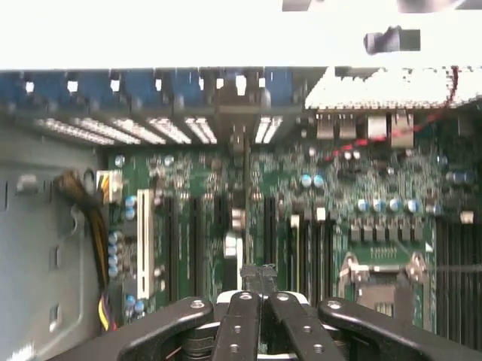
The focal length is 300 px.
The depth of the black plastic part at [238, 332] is 8.2 centimeters.
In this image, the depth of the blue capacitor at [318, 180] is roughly 23.9 centimeters.
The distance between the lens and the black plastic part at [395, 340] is 8.3 centimeters.
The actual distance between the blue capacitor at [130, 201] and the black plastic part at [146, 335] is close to 17.3 centimeters.
